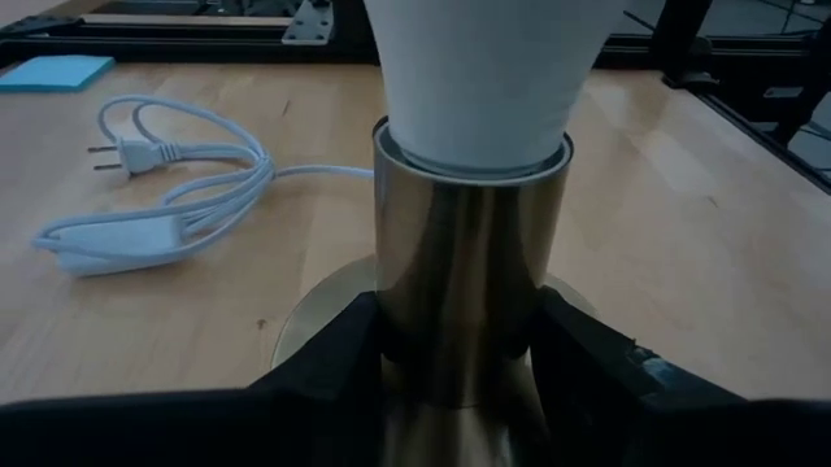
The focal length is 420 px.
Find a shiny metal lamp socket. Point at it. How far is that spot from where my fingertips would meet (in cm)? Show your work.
Where the fingertips would meet: at (457, 310), depth ≈ 11.0 cm
Shiny metal lamp socket: at (462, 228), depth ≈ 7.3 cm
Forward = object depth - fingertip depth = 7.3 - 11.0 = -3.7 cm
Right of the fingertips ≈ -0.2 cm
Down from the fingertips ≈ -2.0 cm
Total distance = sqrt(forward^2 + right^2 + down^2) = sqrt((-3.7)^2 + (-0.2)^2 + (-2.0)^2) = 4.2 cm
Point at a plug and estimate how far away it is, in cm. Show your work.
Pixel: (143, 155)
Edges: (132, 174), (134, 140)
Span in the image = sqrt((134 - 132)^2 + (174 - 140)^2) = 34 px
Actual span ≈ 2.3 cm
Depth = focal length * actual span / span in the image = 420 * 2.3 / 34 = 28.4 cm
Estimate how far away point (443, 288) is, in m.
0.081
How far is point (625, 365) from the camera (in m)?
0.067
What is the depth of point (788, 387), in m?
0.191
